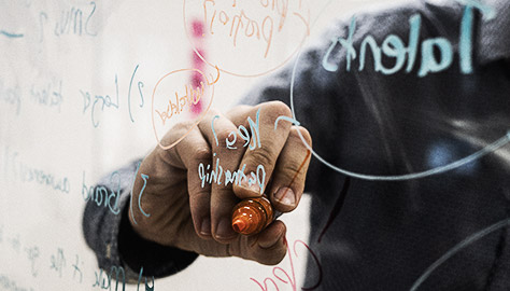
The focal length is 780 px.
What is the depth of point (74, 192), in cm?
69.6
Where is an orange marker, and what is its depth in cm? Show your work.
Location: (252, 216)
Opposite edges: (232, 226), (271, 206)
Apparent span = √((271 - 232)² + (226 - 206)²) = 44 px
Real span ≈ 2.8 cm
Depth = focal length × real span / apparent span = 780 × 2.8 / 44 = 49.6 cm
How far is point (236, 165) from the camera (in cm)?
51.9
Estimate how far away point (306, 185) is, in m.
0.494
